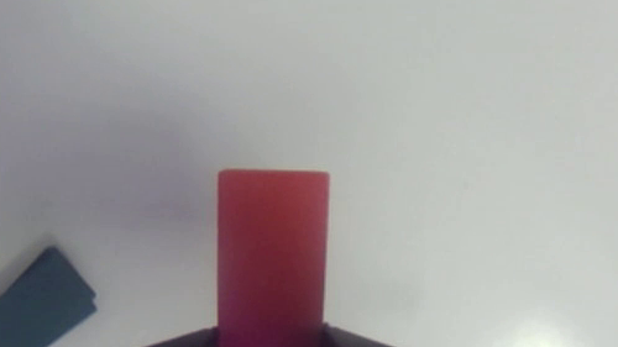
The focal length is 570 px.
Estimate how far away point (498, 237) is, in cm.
17.0
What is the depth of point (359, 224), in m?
0.170
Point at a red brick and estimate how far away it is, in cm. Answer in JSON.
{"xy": [273, 266], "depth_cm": 12.8}
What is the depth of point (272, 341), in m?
0.129
